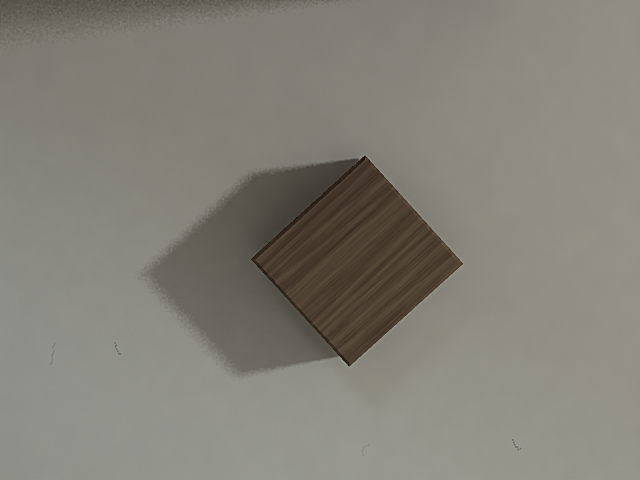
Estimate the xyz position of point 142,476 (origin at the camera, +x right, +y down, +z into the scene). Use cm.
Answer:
(-5.6, 7.4, 33.8)

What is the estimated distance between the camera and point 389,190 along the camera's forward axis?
0.31 metres

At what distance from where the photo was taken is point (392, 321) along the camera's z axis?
31.2 centimetres

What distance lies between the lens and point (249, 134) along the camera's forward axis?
33.3 cm

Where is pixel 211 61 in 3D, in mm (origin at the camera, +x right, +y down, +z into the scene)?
(-34, -55, 332)

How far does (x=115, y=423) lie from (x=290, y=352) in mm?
59

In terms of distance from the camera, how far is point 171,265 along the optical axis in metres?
0.34

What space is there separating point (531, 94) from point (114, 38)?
0.13 meters

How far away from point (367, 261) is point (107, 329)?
3.41 inches

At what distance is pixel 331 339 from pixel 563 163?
0.09 meters

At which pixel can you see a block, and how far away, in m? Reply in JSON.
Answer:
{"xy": [357, 261], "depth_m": 0.312}

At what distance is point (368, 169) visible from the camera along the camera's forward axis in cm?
31.0

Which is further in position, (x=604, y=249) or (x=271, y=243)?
(x=604, y=249)

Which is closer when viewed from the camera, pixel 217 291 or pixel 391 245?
pixel 391 245

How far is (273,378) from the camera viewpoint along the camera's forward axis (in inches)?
13.26

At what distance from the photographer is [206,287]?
0.34 metres

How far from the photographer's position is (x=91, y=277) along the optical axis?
335 mm
